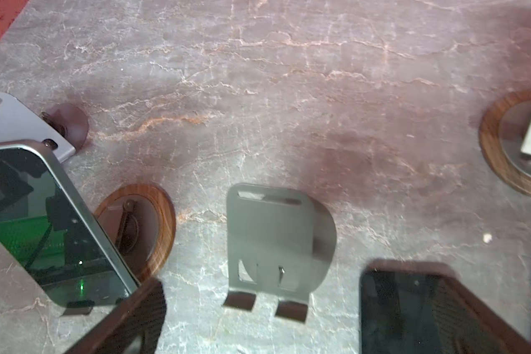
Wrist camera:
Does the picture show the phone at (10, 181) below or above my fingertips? above
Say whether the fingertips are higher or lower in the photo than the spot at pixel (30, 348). higher
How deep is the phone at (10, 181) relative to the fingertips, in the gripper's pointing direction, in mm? 82 mm
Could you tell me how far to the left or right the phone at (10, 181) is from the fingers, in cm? 17.3 cm left
